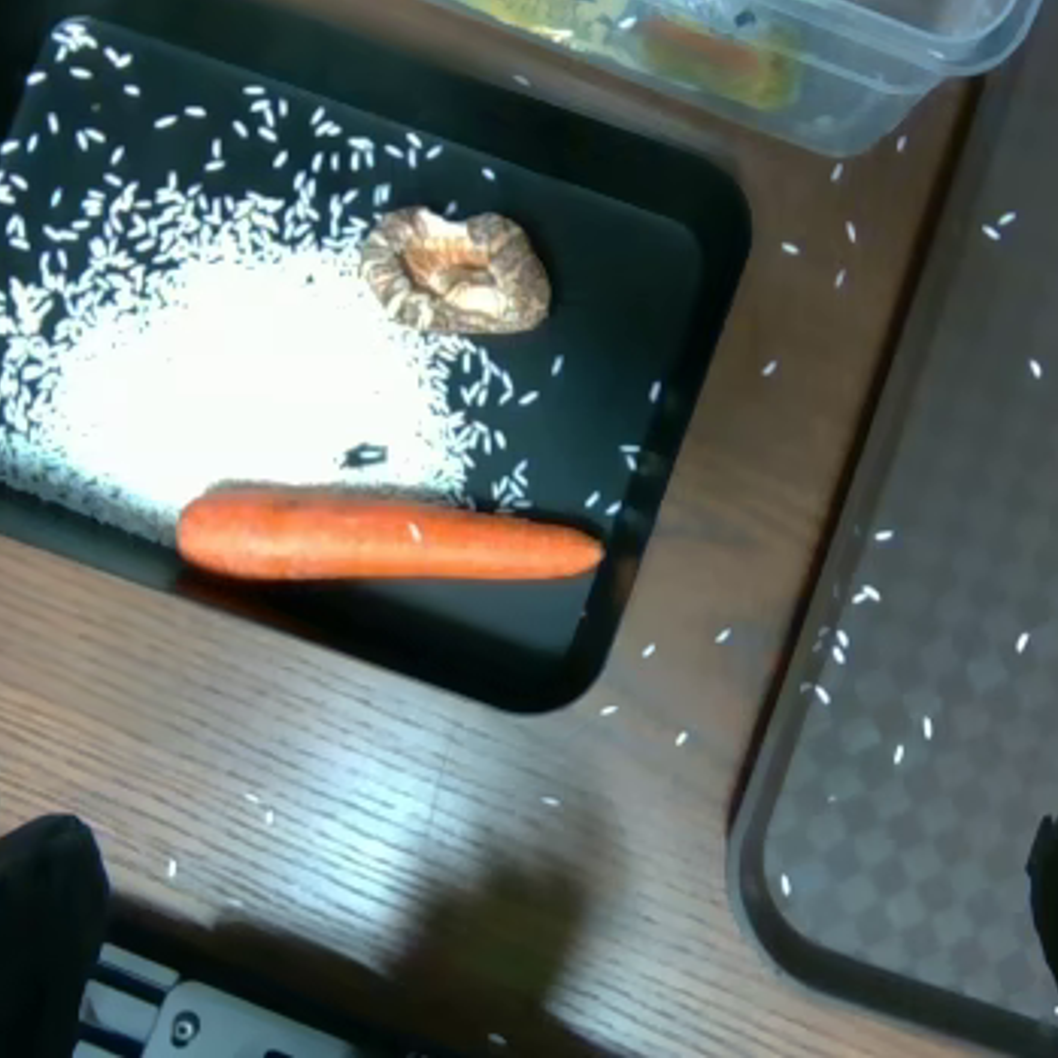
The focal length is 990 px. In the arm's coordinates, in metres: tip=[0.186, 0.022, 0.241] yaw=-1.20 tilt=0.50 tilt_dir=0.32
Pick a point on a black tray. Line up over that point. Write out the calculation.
Black tray: pixel (629, 207)
Spot straight below the gripper: (547, 638)
Offset right in the image ≈ 0.027 m
Offset up in the image ≈ 0.153 m
Image right, in the arm's axes = (cos(yaw), sin(yaw)) = (cos(-1.20), sin(-1.20)) = (0.362, -0.932)
Image up, in the arm's axes = (-sin(yaw), cos(yaw)) = (0.932, 0.362)
Move = offset right · image right + offset up · image up = 0.027 · (0.362, -0.932) + 0.153 · (0.932, 0.362) = (0.152, 0.030) m
New position = tip + move = (0.186, 0.022) + (0.152, 0.030) = (0.338, 0.052) m
Length of the move = √(0.152² + 0.030²) = 0.155 m
Already lined up (within 0.02 m)? 0.155 ≥ 0.02, so no
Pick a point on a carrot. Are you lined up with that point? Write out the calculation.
Carrot: pixel (256, 532)
Spot straight below the gripper: (547, 638)
Offset right in the image ≈ -0.094 m
Offset up in the image ≈ 0.036 m
Image right, in the arm's axes = (cos(yaw), sin(yaw)) = (cos(-1.20), sin(-1.20)) = (0.362, -0.932)
Image up, in the arm's axes = (-sin(yaw), cos(yaw)) = (0.932, 0.362)
Move = offset right · image right + offset up · image up = -0.094 · (0.362, -0.932) + 0.036 · (0.932, 0.362) = (0.000, 0.101) m
New position = tip + move = (0.186, 0.022) + (0.000, 0.101) = (0.186, 0.123) m
Length of the move = √(0.000² + 0.101²) = 0.101 m
Lined up (within 0.02 m)? 0.101 ≥ 0.02, so no
